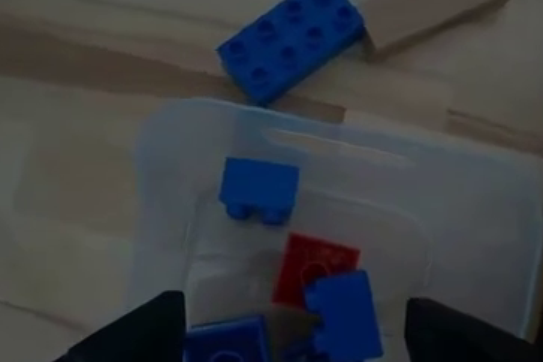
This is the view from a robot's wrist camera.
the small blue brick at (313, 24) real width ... 3 cm
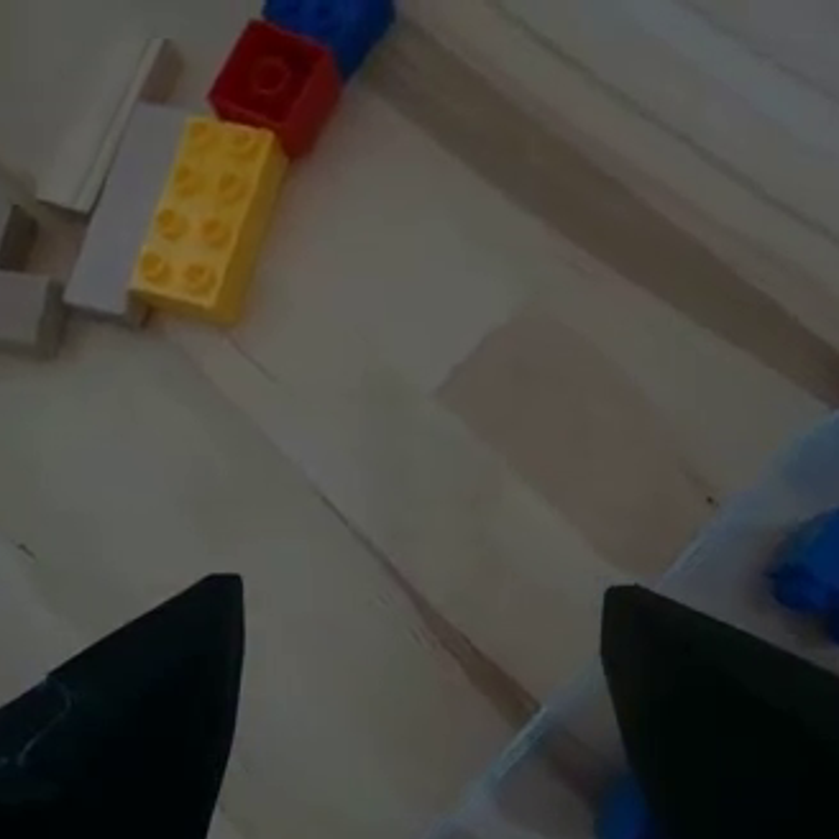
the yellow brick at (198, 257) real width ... 4 cm
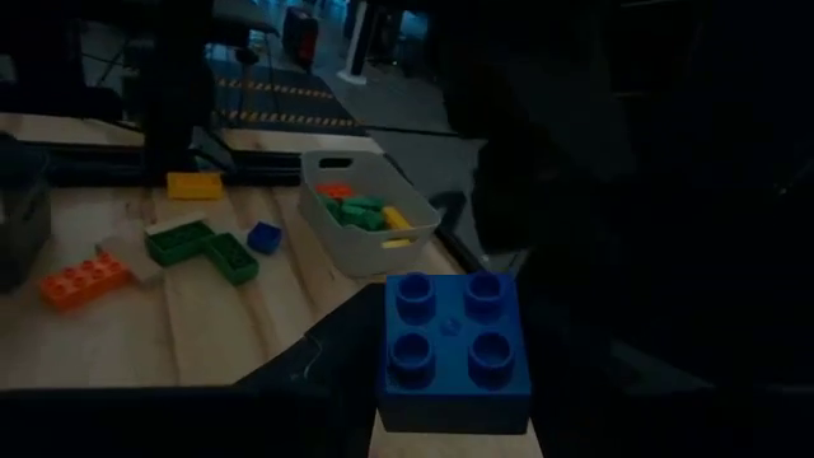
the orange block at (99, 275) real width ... 3 cm
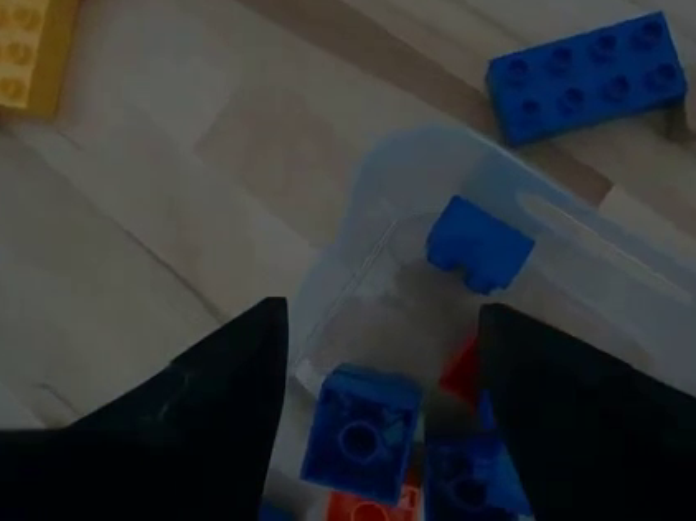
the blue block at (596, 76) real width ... 3 cm
